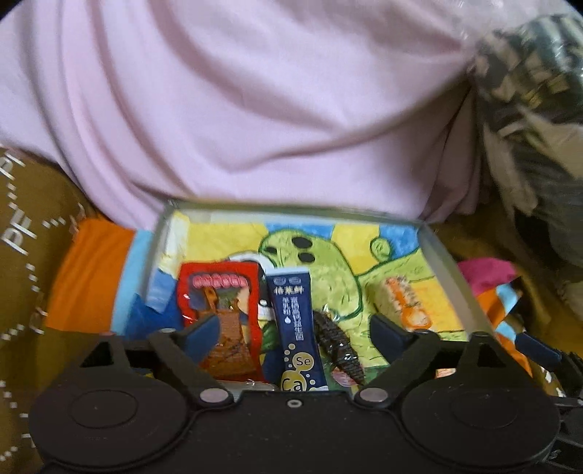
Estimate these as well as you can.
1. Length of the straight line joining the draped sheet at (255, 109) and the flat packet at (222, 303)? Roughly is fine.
about 20 centimeters
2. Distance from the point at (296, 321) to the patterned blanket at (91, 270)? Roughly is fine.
about 20 centimeters
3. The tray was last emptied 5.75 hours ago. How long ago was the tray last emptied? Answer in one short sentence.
The tray was last emptied 5.75 hours ago.
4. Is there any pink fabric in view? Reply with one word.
Yes
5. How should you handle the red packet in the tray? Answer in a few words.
Grip it gently, without crushing it.
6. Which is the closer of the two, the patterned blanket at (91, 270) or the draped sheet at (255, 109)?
the patterned blanket
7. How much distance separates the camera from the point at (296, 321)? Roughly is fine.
about 23 centimeters
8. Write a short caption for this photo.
Wrapped snacks in a colourfully lined tray
